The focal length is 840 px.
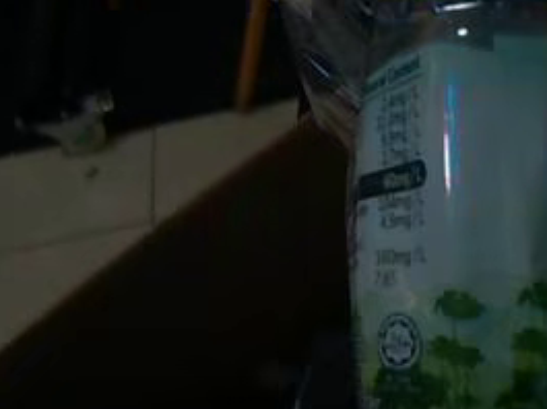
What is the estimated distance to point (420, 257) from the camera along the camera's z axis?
0.232 feet

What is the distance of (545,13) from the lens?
0.231 ft

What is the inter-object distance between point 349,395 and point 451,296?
18 mm

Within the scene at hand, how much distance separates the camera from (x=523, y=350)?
0.219 feet

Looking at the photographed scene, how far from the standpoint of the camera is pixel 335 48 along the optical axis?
98 millimetres

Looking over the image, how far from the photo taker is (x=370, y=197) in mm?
75

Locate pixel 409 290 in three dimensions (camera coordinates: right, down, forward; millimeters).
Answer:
(12, 7, 71)

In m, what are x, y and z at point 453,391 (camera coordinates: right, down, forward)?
(0.015, 0.016, 0.069)

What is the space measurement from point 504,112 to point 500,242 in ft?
0.035

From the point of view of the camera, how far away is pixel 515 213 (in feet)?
0.219

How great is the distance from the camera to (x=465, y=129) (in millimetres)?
69

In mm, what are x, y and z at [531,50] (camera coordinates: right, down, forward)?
(22, -13, 68)

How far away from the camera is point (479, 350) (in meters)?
0.068

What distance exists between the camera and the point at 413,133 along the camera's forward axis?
72 millimetres
